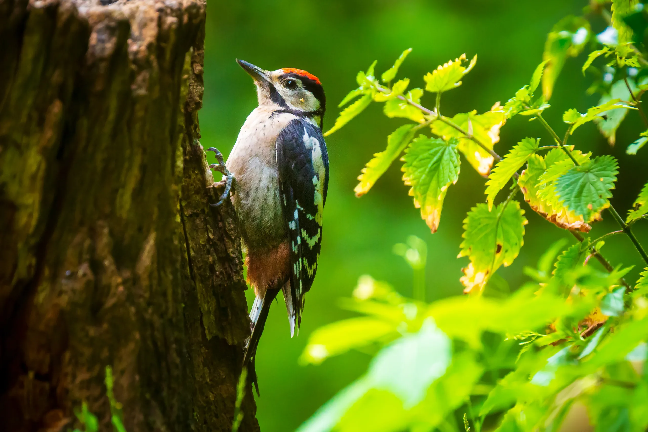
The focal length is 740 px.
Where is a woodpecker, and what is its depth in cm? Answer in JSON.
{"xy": [278, 191], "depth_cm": 31.3}
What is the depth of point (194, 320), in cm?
22.5
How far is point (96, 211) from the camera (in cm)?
19.1
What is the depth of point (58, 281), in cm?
18.9
